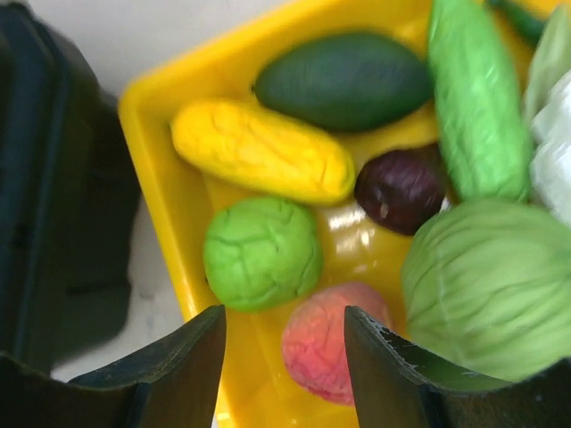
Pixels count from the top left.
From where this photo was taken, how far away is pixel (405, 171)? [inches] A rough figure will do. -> 8
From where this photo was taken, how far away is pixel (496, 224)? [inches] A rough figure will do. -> 6
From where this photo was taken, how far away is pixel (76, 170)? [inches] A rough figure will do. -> 8
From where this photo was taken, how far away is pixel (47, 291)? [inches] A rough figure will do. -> 8
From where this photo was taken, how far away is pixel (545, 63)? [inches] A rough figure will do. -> 8
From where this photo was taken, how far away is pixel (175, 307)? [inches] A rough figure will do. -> 11
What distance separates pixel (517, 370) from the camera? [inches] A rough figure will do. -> 5
